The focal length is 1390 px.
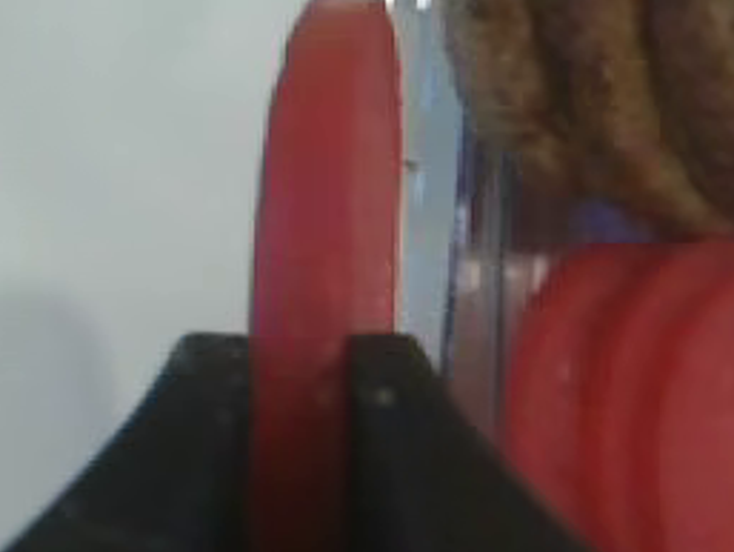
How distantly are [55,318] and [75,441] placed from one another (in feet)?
0.091

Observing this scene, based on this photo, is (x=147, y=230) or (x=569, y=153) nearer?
(x=569, y=153)

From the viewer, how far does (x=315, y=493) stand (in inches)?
4.49

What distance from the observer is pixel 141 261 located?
0.316 metres

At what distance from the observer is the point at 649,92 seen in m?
0.258

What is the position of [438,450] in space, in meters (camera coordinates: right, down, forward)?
(0.005, 0.012, 0.097)

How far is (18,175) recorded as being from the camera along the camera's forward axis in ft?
1.033

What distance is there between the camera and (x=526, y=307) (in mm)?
276

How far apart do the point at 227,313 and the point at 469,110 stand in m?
0.088

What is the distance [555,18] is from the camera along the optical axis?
0.250m

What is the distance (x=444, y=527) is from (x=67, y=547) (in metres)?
0.023

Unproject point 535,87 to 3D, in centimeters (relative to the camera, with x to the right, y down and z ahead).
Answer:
(3.1, -3.4, 25.3)

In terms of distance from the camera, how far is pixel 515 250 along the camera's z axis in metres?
0.284

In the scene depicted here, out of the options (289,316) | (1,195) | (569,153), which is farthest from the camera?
(1,195)

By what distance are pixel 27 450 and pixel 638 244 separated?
0.465 ft

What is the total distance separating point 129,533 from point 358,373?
0.030 metres

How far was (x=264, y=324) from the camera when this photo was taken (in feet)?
0.391

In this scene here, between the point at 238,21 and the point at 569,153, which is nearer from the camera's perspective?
the point at 569,153

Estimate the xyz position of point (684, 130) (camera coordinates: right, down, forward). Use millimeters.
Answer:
(59, -27, 263)

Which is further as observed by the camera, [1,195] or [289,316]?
[1,195]

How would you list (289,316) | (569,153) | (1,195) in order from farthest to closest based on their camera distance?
(1,195), (569,153), (289,316)

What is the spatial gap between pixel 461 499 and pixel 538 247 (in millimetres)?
195

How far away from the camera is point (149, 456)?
9.5cm
